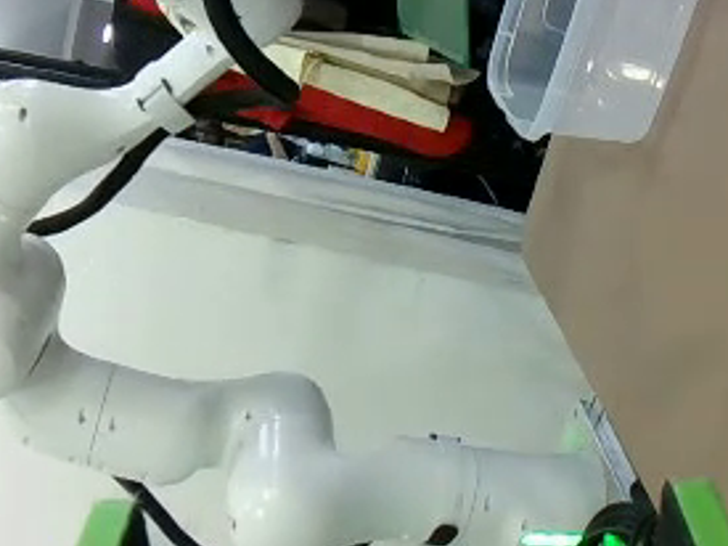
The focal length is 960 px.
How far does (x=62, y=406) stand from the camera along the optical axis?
847 millimetres

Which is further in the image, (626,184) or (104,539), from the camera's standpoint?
(626,184)

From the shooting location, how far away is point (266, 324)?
6.754 feet

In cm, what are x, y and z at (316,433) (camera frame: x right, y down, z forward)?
(-4.8, 16.2, 95.5)

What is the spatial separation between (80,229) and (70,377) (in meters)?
1.181

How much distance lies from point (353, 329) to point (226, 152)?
21.07 inches

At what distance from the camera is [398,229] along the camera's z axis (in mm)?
2115

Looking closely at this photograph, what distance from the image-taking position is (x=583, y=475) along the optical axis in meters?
0.983

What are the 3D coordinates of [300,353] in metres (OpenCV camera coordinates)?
(-0.139, 0.177, 2.085)

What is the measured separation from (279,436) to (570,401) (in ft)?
4.446

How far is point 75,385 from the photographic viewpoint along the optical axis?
854 millimetres

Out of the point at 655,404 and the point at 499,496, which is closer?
the point at 655,404

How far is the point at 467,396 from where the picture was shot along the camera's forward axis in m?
2.131

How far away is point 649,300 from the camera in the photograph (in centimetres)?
70.2

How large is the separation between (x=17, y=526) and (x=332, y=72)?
1351 mm

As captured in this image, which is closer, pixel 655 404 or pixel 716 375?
pixel 716 375

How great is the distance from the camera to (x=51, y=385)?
0.839m

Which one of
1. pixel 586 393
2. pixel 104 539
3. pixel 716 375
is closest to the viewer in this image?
pixel 104 539

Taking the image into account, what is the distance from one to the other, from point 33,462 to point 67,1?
179.67 inches

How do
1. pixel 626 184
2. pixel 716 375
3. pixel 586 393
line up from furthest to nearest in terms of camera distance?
pixel 586 393, pixel 626 184, pixel 716 375

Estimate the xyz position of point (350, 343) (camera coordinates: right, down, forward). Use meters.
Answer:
(-0.029, 0.153, 2.080)

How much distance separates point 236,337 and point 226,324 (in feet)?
0.127

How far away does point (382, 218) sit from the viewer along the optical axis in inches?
85.05
